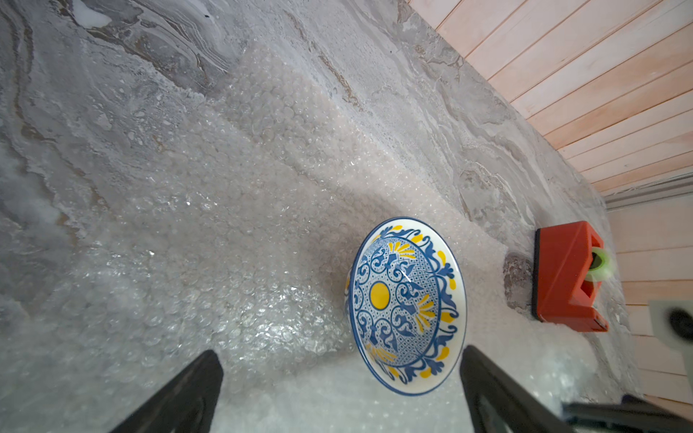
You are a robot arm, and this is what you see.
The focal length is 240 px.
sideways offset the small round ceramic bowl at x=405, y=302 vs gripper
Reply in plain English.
The left/right gap between the gripper fingers and the small round ceramic bowl measures 5.7 cm right.
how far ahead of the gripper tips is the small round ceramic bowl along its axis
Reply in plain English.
Looking down the gripper's axis, the fingertips are behind the small round ceramic bowl by 9.8 cm.
